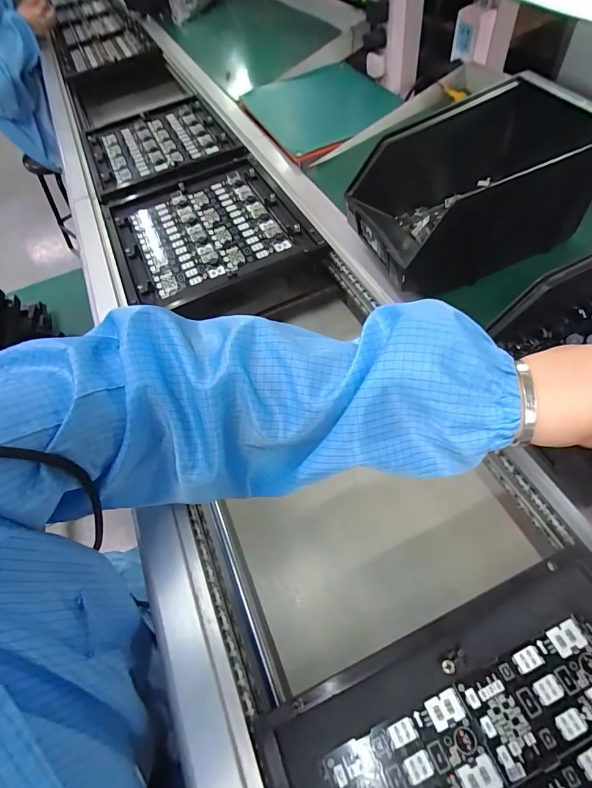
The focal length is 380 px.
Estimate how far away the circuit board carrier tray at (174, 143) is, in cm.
75.6
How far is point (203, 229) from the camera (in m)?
0.573
